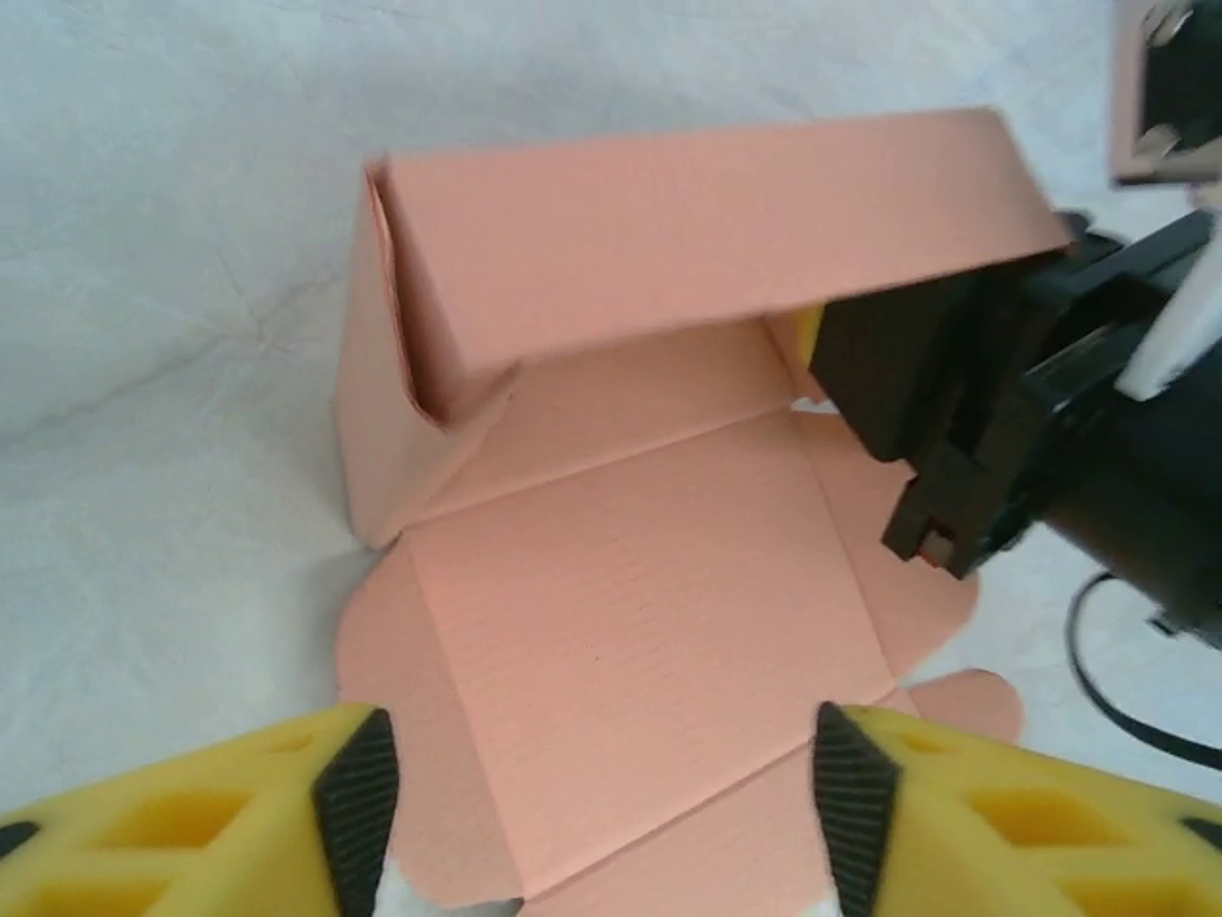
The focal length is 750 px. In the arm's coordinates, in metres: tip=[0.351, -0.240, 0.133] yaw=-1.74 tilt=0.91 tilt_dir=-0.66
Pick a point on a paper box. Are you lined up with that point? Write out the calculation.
Paper box: pixel (648, 572)
Where the gripper would land if lowered vertically: (367, 725)
Gap right in the picture ≈ 0.079 m
Gap up in the picture ≈ 0.043 m
Picture right, in the arm's axes = (cos(yaw), sin(yaw)) = (cos(-1.74), sin(-1.74)) = (-0.168, -0.986)
Picture up, in the arm's axes = (-sin(yaw), cos(yaw)) = (0.986, -0.168)
Move = gap right × picture right + gap up × picture up = 0.079 × (-0.168, -0.986) + 0.043 × (0.986, -0.168) = (0.029, -0.085) m
Goal = tip + move = (0.351, -0.240) + (0.029, -0.085) = (0.380, -0.325) m
Distance to move = √(0.029² + (-0.085)²) = 0.090 m
Lined up (within 0.02 m)? 0.090 ≥ 0.02, so no
